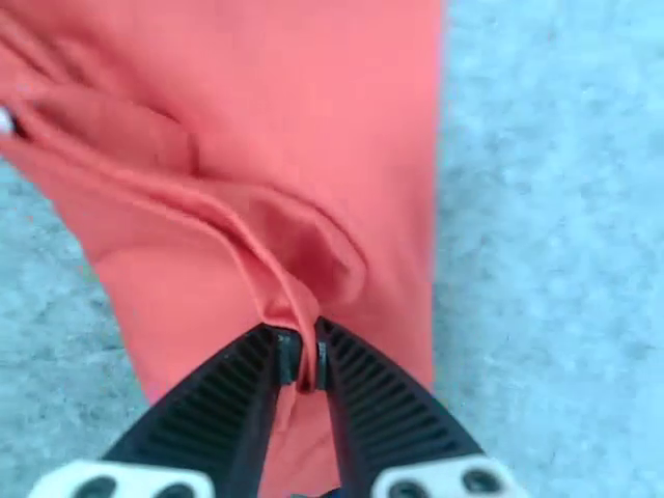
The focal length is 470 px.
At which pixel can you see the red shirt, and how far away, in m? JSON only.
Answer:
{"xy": [260, 208], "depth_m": 0.153}

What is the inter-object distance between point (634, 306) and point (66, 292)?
275mm

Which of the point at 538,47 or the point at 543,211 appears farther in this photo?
the point at 543,211

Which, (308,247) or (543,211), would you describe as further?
(543,211)

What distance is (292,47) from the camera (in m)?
0.151

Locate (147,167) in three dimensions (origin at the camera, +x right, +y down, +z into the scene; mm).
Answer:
(-57, -24, 137)

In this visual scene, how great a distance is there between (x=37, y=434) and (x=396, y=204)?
6.03 inches

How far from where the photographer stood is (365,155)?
0.168 metres

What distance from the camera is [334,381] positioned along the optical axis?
108 millimetres

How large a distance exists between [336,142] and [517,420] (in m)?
0.184

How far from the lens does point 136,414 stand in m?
0.177

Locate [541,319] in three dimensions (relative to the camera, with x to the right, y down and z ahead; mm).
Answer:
(101, 35, 237)

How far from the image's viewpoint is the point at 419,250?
0.611 ft

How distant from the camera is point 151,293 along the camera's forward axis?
149 mm

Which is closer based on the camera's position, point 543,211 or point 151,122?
point 151,122

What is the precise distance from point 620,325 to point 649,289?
26mm

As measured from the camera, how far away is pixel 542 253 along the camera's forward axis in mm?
226

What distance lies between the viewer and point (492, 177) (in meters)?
0.204
